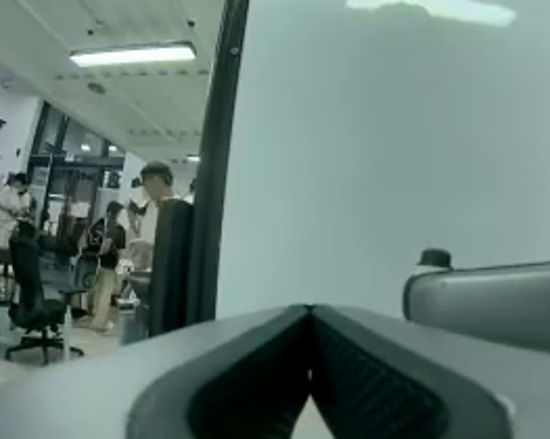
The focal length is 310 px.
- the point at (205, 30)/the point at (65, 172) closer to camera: The point at (205, 30)
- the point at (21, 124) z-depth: 2.86 m
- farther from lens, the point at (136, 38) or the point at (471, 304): The point at (136, 38)
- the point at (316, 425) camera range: 0.19 m
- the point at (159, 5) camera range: 1.93 m
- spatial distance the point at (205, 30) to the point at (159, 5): 0.42 m
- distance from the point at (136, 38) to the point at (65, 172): 1.58 m
